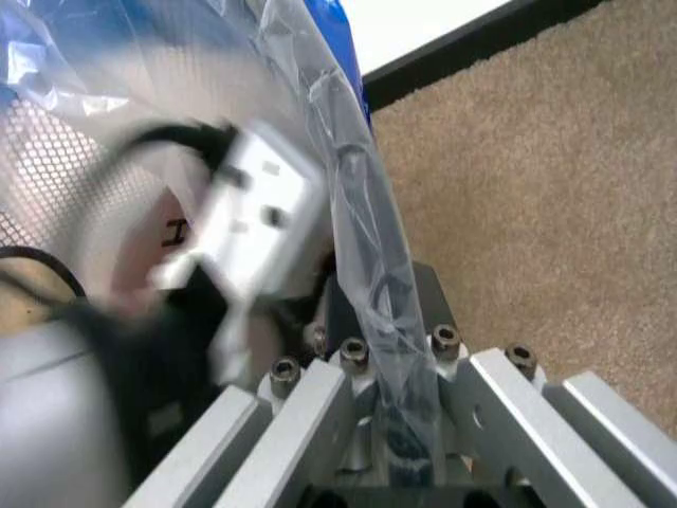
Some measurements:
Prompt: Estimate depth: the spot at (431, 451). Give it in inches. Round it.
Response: 4 inches

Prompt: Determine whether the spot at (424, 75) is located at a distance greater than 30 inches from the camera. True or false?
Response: false

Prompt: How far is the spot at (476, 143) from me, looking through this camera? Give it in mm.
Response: 420 millimetres

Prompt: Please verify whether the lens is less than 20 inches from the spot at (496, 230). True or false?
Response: true

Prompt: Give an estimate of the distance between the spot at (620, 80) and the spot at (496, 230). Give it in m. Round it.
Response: 0.17 metres

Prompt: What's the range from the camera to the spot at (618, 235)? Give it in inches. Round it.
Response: 13 inches

